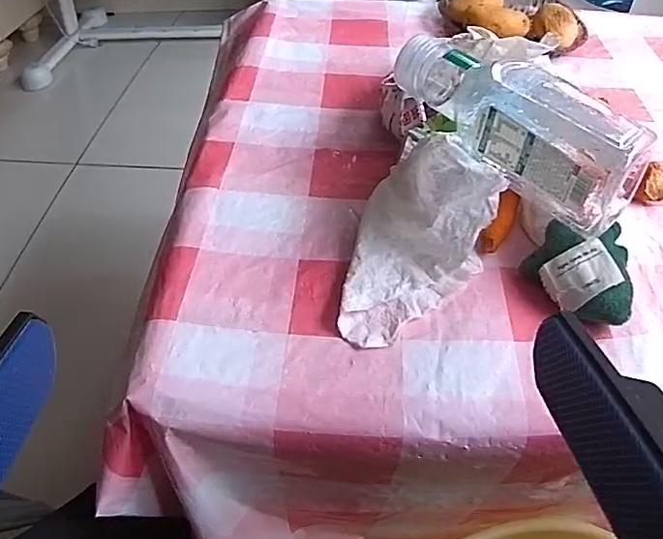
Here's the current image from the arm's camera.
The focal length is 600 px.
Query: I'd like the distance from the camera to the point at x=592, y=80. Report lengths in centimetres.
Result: 48.1
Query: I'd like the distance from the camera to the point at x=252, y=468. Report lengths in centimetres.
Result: 28.4
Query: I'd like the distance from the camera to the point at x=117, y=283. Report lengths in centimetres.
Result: 89.1
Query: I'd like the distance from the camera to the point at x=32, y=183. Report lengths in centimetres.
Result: 105.7
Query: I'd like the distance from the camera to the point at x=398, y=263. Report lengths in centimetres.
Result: 32.4
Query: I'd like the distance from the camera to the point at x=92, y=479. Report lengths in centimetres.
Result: 66.1
